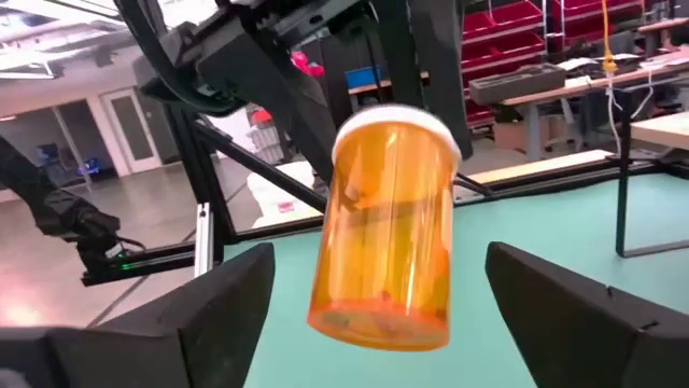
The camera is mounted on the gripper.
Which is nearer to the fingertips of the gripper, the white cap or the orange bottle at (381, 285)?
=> The orange bottle.
